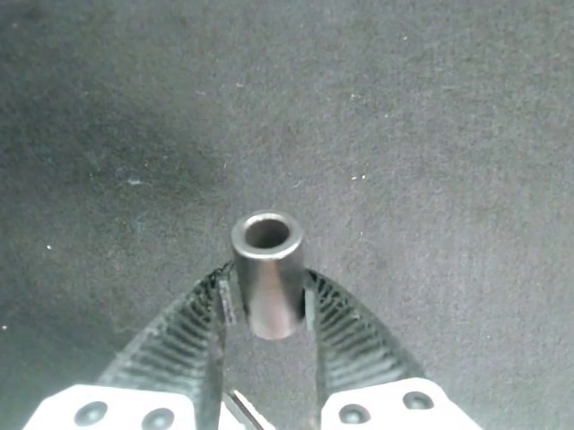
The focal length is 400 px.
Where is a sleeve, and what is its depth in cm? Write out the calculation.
Position in the image: (267, 270)
Edge pixels: (238, 277), (304, 274)
Apparent size = sqrt((304 - 238)**2 + (277 - 274)**2) = 66 px
Actual size ~ 1.8 cm
Depth = focal length * actual size / apparent size = 400 * 1.8 / 66 = 10.9 cm
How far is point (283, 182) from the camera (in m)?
0.172
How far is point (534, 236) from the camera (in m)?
0.191
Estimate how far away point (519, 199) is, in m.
0.186
